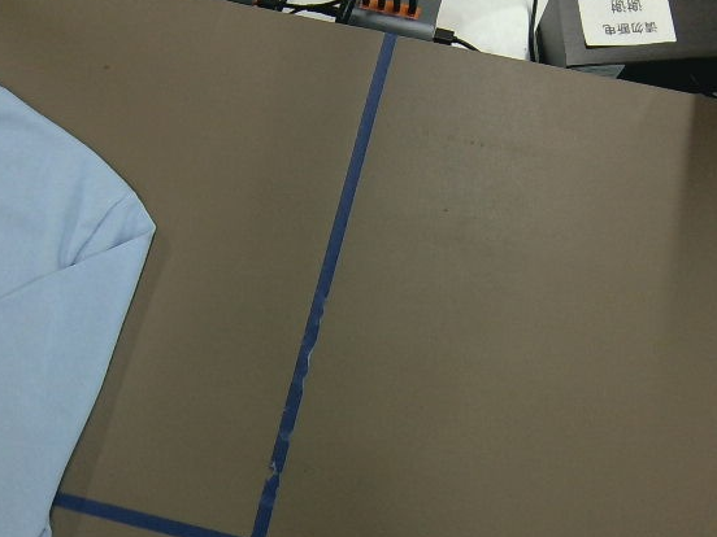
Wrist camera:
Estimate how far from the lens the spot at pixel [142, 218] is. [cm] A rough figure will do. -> 46 cm
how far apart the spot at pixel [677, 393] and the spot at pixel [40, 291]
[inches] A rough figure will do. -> 18 in
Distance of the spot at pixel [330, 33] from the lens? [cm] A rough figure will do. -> 49 cm
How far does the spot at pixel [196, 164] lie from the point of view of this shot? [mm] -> 472 mm
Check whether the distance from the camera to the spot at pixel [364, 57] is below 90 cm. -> yes
